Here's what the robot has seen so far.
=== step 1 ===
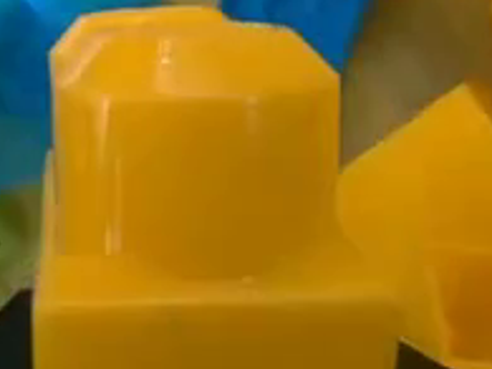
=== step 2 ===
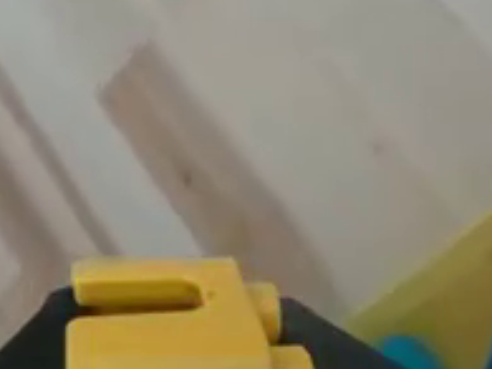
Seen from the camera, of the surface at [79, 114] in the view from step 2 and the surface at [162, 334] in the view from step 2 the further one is the surface at [79, 114] in the view from step 2.
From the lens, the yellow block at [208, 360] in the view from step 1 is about 7.0 centimeters away.
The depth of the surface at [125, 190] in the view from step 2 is 36.8 centimeters.
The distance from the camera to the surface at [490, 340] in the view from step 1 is 15.1 centimeters.
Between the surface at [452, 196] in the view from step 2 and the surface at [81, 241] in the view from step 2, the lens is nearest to the surface at [452, 196] in the view from step 2.
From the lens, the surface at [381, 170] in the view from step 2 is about 32.0 centimeters away.
